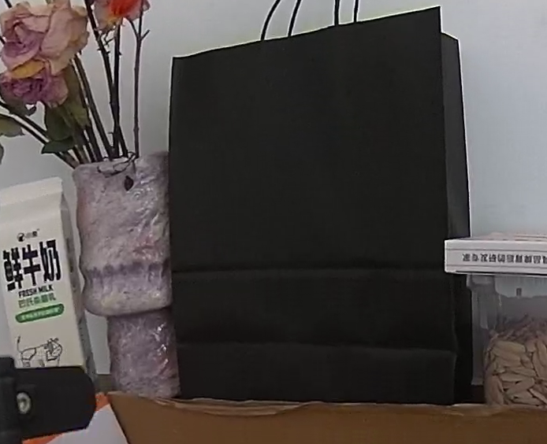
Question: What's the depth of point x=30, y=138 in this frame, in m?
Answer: approx. 0.767 m

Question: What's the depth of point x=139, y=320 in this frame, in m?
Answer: approx. 0.566 m

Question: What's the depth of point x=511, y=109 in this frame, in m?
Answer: approx. 0.503 m

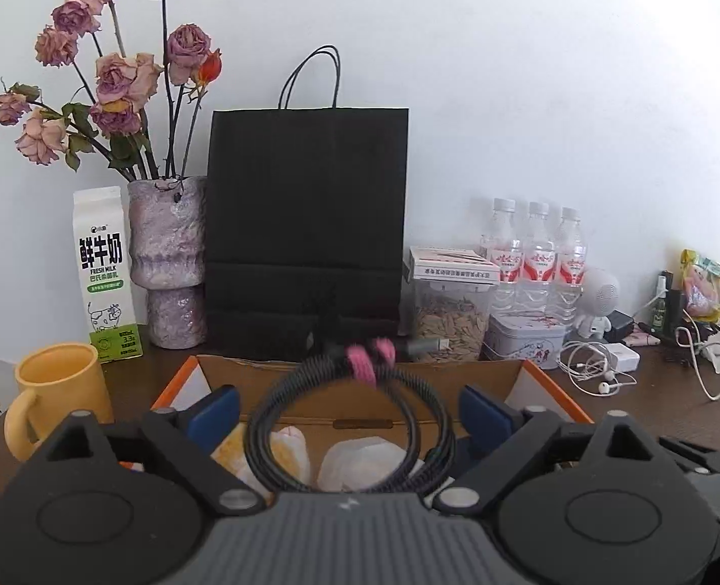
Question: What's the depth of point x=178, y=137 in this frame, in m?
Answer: approx. 0.497 m

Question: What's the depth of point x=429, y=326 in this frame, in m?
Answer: approx. 0.482 m

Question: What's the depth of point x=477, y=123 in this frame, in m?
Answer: approx. 0.527 m

